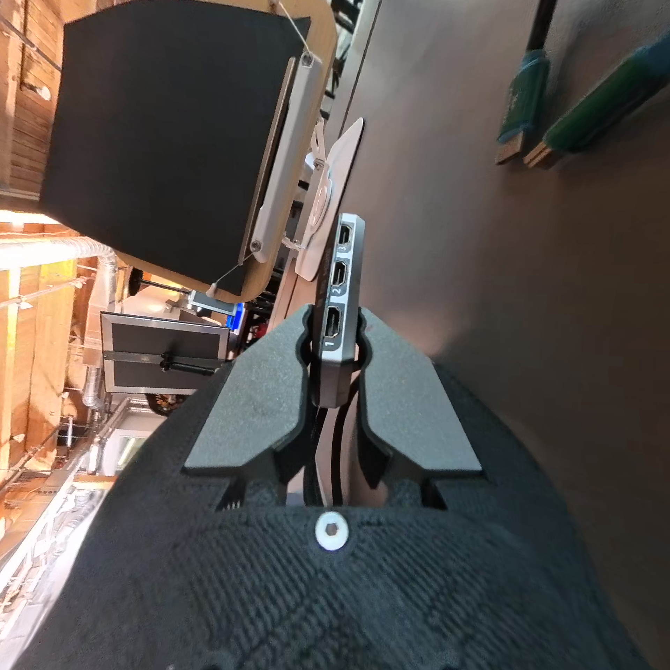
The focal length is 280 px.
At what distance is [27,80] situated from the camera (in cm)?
321.9

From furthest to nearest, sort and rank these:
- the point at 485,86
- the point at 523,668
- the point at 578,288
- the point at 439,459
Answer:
the point at 485,86, the point at 578,288, the point at 439,459, the point at 523,668

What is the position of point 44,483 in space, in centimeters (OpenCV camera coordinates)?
(-468.6, 239.0, 453.5)

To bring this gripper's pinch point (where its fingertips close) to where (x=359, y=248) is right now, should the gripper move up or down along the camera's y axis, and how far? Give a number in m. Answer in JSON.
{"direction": "up", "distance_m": 0.026}

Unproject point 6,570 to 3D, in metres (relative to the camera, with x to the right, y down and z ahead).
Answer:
(-4.022, 2.882, 3.441)

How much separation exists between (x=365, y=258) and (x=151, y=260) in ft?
0.91

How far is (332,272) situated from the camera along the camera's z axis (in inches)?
4.96

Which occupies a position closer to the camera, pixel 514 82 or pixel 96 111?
pixel 514 82

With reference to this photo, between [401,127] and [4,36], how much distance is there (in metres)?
4.65

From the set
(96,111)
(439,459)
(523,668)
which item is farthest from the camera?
(96,111)

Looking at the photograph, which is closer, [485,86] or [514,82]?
[514,82]

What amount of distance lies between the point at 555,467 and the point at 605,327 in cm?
4.7

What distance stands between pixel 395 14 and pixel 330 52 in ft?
0.47

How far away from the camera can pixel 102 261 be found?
4.46 meters

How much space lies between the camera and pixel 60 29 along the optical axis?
348.7 centimetres

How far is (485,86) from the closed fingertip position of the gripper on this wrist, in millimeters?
158

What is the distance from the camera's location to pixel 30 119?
11.128 ft

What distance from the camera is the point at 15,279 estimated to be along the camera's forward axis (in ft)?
10.31

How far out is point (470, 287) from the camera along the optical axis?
0.14 metres

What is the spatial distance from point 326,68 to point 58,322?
19.736ft

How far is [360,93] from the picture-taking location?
1.357 feet

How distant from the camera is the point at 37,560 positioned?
457.3cm

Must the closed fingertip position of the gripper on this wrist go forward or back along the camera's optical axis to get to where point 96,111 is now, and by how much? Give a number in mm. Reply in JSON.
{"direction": "forward", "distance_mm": 234}

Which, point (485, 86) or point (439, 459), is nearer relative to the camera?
point (439, 459)

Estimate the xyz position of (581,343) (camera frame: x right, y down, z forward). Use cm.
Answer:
(8.2, 0.3, 9.3)

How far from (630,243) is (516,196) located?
0.06 m

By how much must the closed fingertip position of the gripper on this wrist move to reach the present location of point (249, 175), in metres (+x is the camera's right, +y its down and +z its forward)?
(-0.095, -0.163, 0.162)
